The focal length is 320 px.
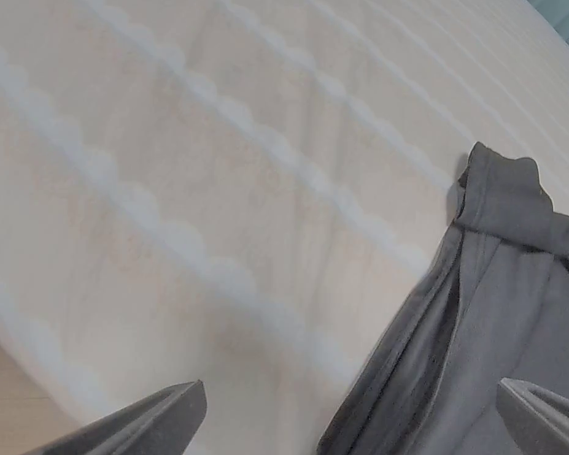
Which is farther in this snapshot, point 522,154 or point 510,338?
point 522,154

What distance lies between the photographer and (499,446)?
5.55 inches

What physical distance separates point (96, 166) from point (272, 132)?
0.098 meters

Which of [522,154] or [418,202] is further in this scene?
[522,154]

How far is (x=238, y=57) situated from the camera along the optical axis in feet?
0.663

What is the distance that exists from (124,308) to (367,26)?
0.995ft

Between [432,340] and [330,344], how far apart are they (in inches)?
2.32

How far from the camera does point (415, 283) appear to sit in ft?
0.579

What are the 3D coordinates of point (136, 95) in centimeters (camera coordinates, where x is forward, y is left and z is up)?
(16.9, 8.5, 7.3)

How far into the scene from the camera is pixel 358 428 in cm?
12.8

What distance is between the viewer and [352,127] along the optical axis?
20.9cm

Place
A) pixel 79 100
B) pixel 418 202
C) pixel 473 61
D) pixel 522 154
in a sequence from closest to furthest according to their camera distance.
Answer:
pixel 79 100, pixel 418 202, pixel 522 154, pixel 473 61

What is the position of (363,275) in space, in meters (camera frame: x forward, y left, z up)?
(0.169, -0.043, -0.026)

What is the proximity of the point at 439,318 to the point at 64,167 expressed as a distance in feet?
0.698

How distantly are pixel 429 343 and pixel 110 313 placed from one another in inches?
6.21

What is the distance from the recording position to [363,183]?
19.3 centimetres

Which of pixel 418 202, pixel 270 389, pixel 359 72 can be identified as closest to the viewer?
pixel 270 389

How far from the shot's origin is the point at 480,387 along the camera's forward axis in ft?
0.492

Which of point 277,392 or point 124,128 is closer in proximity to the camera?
point 277,392

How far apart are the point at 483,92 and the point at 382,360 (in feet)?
1.055

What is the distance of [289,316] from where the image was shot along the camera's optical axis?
0.493 feet

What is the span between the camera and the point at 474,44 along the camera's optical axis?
1.138ft

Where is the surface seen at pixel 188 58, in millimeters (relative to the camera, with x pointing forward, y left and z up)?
(189, 64, 106)
